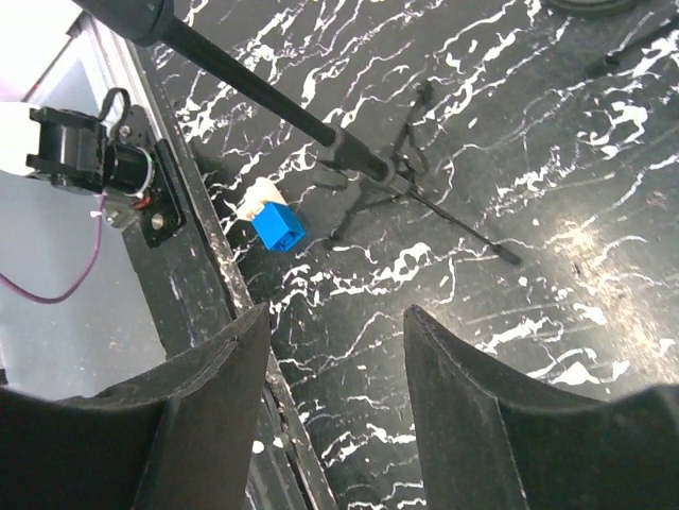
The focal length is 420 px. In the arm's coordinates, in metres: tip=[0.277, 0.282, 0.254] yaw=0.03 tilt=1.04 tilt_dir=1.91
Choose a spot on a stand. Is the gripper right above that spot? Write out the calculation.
Stand: at (366, 164)
Going straight down, the gripper lands at: (463, 307)
Offset right in the image ≈ -0.054 m
Offset up in the image ≈ 0.110 m
Image right, in the arm's axes = (cos(yaw), sin(yaw)) = (cos(0.03), sin(0.03)) = (1.000, 0.030)
Image up, in the arm's axes = (-sin(yaw), cos(yaw)) = (-0.030, 1.000)
Move = offset right × image right + offset up × image up = -0.054 × (1.000, 0.030) + 0.110 × (-0.030, 1.000) = (-0.057, 0.108) m
New position = tip + move = (0.277, 0.282) + (-0.057, 0.108) = (0.220, 0.390) m
Length of the move = √((-0.057)² + 0.108²) = 0.122 m
Lined up (within 0.02 m)? 0.122 ≥ 0.02, so no
